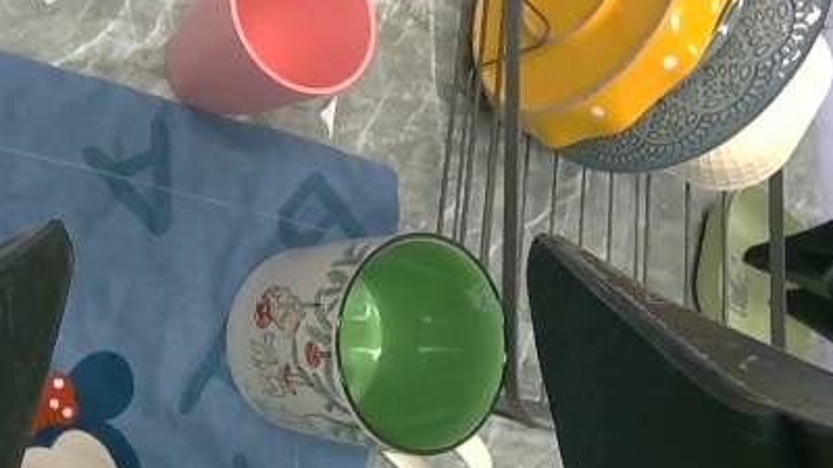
Would tapping the pink cup from the right move it closer to the middle of the image? Answer: no
Laying a cloth over one half of the frame, left or right, which half leaves the pink cup uncovered? Answer: right
